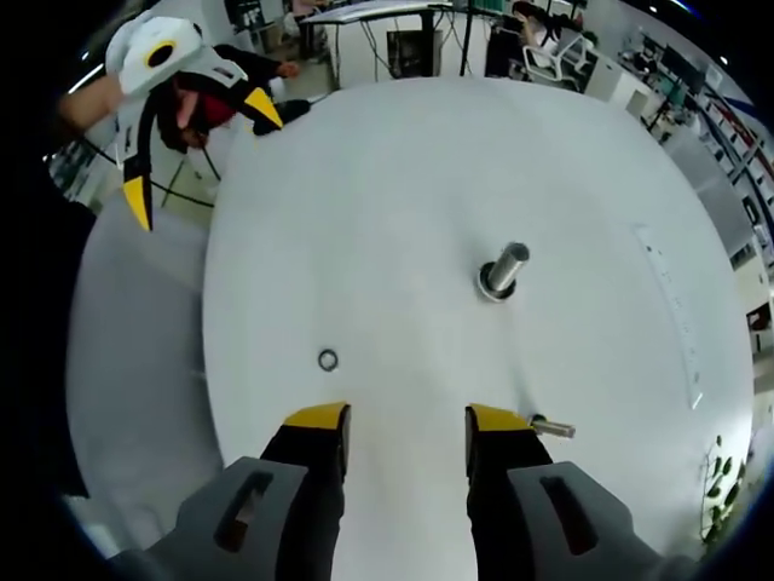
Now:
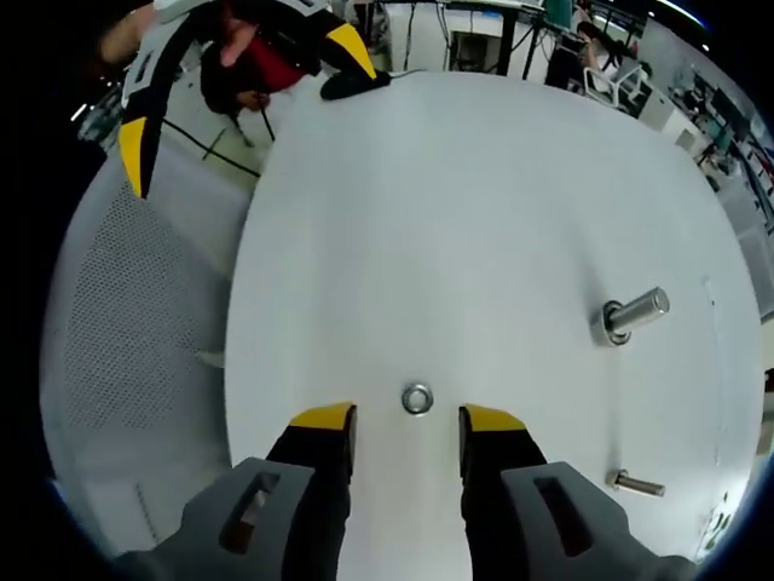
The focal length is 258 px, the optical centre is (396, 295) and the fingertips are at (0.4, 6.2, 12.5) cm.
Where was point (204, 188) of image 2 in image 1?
[169, 230]
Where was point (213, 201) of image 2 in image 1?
[180, 239]
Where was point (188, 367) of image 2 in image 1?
[177, 380]
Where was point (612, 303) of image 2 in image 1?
[491, 264]
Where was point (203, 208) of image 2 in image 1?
[173, 246]
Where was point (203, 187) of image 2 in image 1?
[168, 229]
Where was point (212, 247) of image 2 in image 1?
[184, 277]
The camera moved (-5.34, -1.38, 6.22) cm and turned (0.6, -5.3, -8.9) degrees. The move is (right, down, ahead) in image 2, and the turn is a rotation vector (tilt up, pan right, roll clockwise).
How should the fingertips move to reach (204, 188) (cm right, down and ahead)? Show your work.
In image 1: (169, 230)
Lens distortion: too large to triangulate
Depth ≈ 17.5 cm
Right of the camera ≈ -17.9 cm
Down from the camera ≈ -10.0 cm
From the fingertips = (right, down, depth) - fingertips = (-17.9, -10.0, 17.5) - (0.4, 6.2, 12.5) = (-18.3, -16.2, 5.0) cm
Between the fingers? no
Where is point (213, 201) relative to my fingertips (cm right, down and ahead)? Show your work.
In image 1: (180, 239)
Lens distortion: too large to triangulate
Depth ≈ 18.6 cm
Right of the camera ≈ -17.3 cm
Down from the camera ≈ -8.9 cm
From the fingertips = (right, down, depth) - fingertips = (-17.3, -8.9, 18.6) - (0.4, 6.2, 12.5) = (-17.7, -15.1, 6.1) cm
Between the fingers? no
